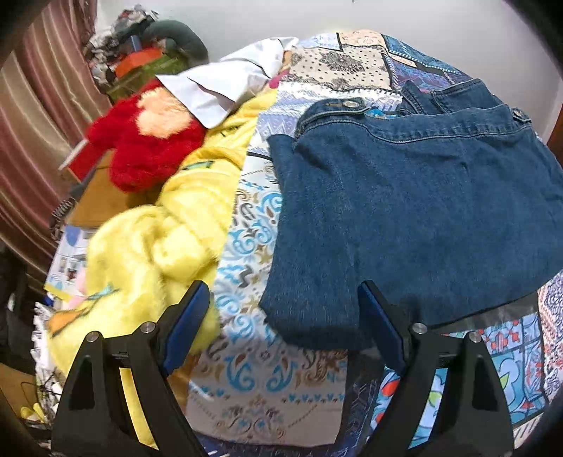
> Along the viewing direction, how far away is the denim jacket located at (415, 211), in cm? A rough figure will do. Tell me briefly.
The denim jacket located at (415, 211) appears at a camera distance of 16 cm.
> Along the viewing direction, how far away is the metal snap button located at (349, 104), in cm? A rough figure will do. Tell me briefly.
The metal snap button located at (349, 104) appears at a camera distance of 18 cm.
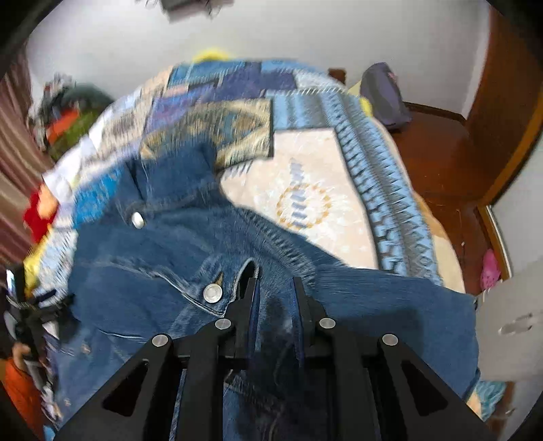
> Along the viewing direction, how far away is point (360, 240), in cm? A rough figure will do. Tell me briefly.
Point (360, 240) appears at a camera distance of 17 cm.
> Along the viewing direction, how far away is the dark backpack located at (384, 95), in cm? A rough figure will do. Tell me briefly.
The dark backpack located at (384, 95) appears at a camera distance of 96 cm.
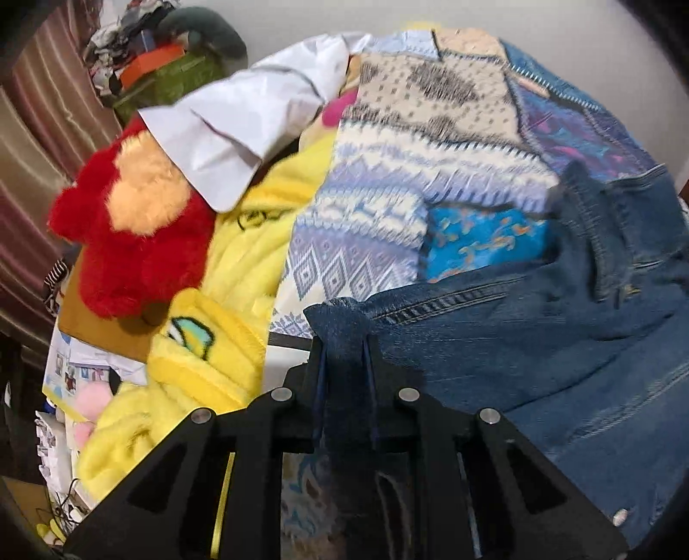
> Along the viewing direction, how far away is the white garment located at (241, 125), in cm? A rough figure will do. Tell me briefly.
The white garment located at (241, 125) appears at a camera distance of 25 cm.
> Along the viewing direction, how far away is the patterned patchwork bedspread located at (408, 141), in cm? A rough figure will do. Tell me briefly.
The patterned patchwork bedspread located at (408, 141) appears at a camera distance of 23 cm.
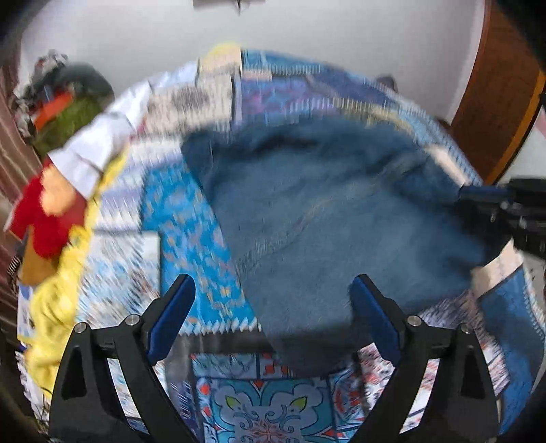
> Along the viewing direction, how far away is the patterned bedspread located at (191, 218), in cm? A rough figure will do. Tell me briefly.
The patterned bedspread located at (191, 218) appears at a camera distance of 28 cm.
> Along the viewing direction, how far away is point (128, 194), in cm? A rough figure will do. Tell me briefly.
Point (128, 194) appears at a camera distance of 27 cm.
